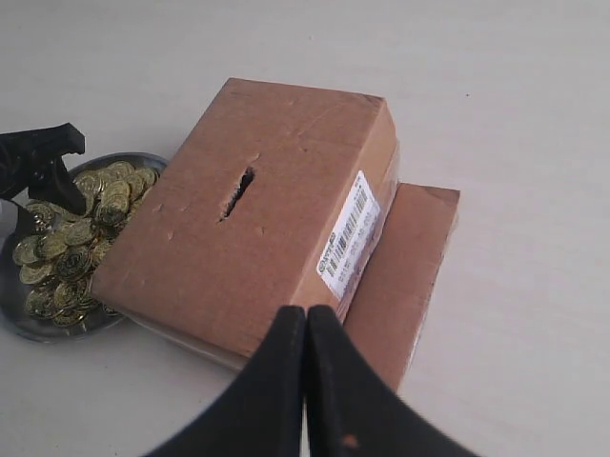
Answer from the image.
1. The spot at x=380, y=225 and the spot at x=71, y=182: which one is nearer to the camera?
Should be the spot at x=380, y=225.
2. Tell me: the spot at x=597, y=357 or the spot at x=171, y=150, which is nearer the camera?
The spot at x=597, y=357 is closest.
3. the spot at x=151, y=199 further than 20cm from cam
yep
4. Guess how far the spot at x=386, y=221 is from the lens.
38.5cm.
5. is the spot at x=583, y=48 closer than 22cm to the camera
nope
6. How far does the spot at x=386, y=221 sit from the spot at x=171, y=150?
Best guess: 25.3cm.
